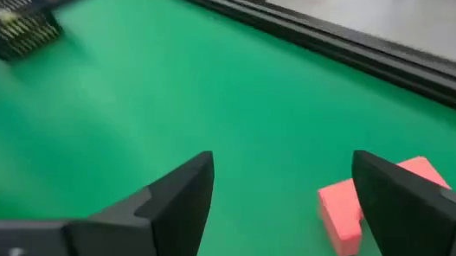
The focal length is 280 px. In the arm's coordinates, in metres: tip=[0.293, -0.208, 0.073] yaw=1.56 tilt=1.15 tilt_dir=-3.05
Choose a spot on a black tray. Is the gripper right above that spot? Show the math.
Black tray: pixel (16, 21)
Going straight down, the gripper lands at: (300, 234)
Offset right in the picture ≈ -0.339 m
Offset up in the picture ≈ 0.282 m
Picture right, in the arm's axes = (cos(yaw), sin(yaw)) = (cos(1.56), sin(1.56)) = (0.011, 1.000)
Picture up, in the arm's axes = (-sin(yaw), cos(yaw)) = (-1.000, 0.011)
Move = offset right * picture right + offset up * picture up = -0.339 * (0.011, 1.000) + 0.282 * (-1.000, 0.011) = (-0.286, -0.336) m
New position = tip + move = (0.293, -0.208) + (-0.286, -0.336) = (0.007, -0.544) m
Distance to move = sqrt((-0.286)^2 + (-0.336)^2) = 0.441 m
Lined up (within 0.02 m)? 0.441 >= 0.02, so no
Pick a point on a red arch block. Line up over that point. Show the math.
Red arch block: pixel (342, 205)
Going straight down, the gripper lands at: (300, 234)
Offset right in the picture ≈ 0.024 m
Offset up in the picture ≈ 0.004 m
Picture right, in the arm's axes = (cos(yaw), sin(yaw)) = (cos(1.56), sin(1.56)) = (0.011, 1.000)
Picture up, in the arm's axes = (-sin(yaw), cos(yaw)) = (-1.000, 0.011)
Move = offset right * picture right + offset up * picture up = 0.024 * (0.011, 1.000) + 0.004 * (-1.000, 0.011) = (-0.004, 0.024) m
New position = tip + move = (0.293, -0.208) + (-0.004, 0.024) = (0.289, -0.184) m
Distance to move = sqrt((-0.004)^2 + 0.024^2) = 0.024 m
Lined up already (within 0.02 m)? 0.024 >= 0.02, so no
